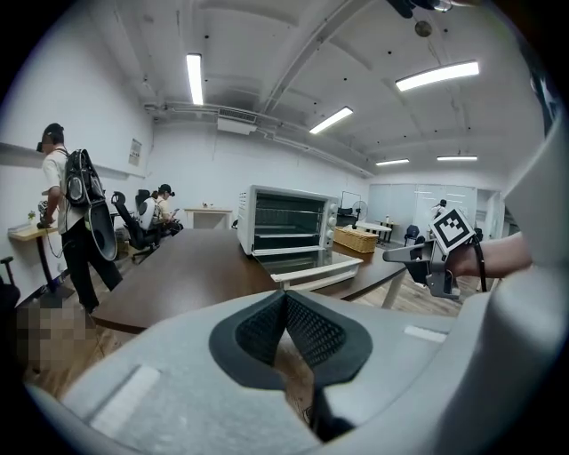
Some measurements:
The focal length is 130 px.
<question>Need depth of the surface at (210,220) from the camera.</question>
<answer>3.47 metres</answer>
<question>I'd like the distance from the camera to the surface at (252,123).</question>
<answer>2.83 metres</answer>
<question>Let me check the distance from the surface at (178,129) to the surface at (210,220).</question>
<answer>2.73 metres</answer>
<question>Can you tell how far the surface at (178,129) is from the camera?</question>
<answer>2.57 metres</answer>
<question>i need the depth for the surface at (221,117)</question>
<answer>2.47 metres</answer>
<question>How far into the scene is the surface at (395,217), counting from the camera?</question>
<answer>4.53 metres</answer>
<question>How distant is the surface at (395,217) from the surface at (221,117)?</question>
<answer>6.66 metres</answer>
